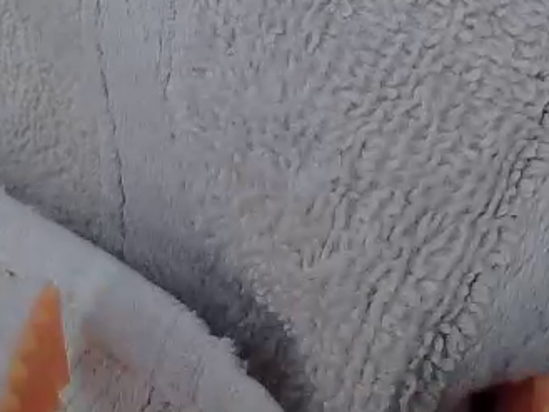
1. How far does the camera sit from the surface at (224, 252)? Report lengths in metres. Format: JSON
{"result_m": 0.12}
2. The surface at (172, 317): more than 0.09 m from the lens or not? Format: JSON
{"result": true}
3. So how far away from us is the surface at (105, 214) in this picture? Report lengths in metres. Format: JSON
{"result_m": 0.13}
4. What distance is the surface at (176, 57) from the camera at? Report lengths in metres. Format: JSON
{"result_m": 0.13}
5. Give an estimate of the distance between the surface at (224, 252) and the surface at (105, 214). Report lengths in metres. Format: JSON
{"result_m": 0.02}
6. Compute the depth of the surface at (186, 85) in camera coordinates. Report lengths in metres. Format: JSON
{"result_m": 0.12}
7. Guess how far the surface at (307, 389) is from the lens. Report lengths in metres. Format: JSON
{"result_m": 0.11}
